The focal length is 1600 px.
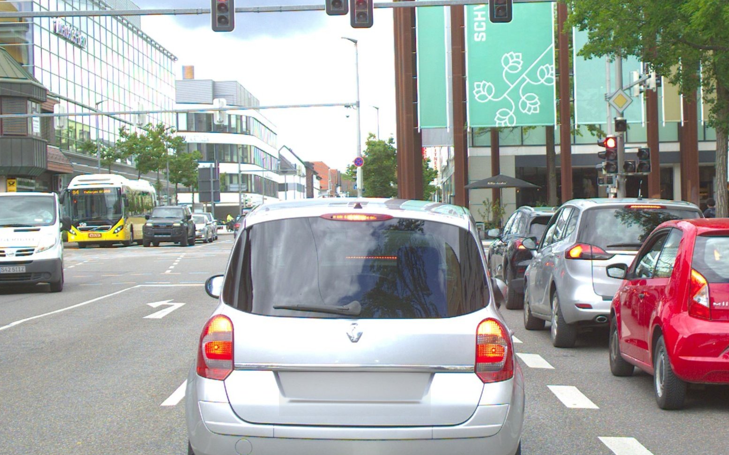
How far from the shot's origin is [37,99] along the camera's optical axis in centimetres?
7420

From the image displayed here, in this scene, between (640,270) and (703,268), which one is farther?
(640,270)

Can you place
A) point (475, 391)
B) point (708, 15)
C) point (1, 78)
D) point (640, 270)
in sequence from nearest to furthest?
point (475, 391), point (640, 270), point (708, 15), point (1, 78)

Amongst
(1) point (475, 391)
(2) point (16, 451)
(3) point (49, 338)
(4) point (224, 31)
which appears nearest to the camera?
(1) point (475, 391)

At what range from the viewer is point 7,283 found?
100 feet

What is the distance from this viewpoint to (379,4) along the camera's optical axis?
3529 centimetres

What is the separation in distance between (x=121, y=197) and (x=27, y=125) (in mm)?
5380

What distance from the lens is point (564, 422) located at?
11232 mm

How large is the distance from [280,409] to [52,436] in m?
3.58

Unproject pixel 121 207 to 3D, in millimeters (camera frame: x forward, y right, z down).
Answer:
(73802, -11125, -914)

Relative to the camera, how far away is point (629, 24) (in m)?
26.7

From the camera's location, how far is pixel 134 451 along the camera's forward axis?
32.7 feet

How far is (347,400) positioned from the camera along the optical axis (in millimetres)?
7401

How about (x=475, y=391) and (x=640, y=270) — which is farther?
(x=640, y=270)

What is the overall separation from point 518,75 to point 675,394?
5398 centimetres

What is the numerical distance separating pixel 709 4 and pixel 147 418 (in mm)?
14153

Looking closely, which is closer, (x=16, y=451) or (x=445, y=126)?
(x=16, y=451)

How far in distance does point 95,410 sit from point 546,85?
54.9 metres

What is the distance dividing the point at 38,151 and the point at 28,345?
5729 cm

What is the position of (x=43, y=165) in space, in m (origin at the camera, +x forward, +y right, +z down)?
(74.20, -14.78, -2.82)

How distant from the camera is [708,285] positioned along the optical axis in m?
11.9

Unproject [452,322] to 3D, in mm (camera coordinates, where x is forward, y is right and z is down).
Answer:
(7505, 415, 443)

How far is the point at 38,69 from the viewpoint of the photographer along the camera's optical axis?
7566cm
